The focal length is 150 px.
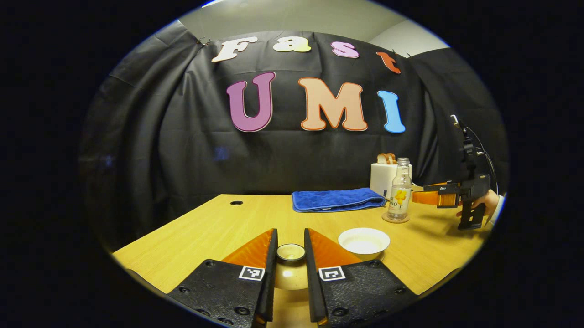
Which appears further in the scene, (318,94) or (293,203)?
(318,94)

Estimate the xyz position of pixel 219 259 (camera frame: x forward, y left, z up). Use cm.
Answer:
(19.1, 13.2, -19.3)

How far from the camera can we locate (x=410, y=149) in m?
0.658

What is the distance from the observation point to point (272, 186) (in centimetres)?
71.1

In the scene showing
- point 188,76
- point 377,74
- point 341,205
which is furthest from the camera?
point 377,74

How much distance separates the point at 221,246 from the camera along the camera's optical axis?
238 mm

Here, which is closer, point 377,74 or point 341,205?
point 341,205

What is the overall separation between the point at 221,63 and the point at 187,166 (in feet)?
2.432

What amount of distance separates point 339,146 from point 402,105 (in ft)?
1.815

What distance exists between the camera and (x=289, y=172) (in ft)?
2.297

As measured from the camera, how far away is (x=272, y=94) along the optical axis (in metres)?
0.643

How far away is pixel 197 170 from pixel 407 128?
1.204 m

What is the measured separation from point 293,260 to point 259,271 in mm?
43

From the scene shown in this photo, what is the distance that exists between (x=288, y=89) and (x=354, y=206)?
665 mm

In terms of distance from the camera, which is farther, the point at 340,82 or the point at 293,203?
the point at 340,82

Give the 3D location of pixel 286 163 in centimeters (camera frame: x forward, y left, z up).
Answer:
(69.3, 2.4, 1.6)

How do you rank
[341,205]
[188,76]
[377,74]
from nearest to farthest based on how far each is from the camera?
[341,205] → [188,76] → [377,74]

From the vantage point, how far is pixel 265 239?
12.5cm

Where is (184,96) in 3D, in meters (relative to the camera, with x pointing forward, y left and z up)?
(0.524, 0.556, 0.411)

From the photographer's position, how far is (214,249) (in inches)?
8.62

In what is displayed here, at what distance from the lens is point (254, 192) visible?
716 millimetres

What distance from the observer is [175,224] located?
28.9 centimetres

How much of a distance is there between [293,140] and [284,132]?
57 mm
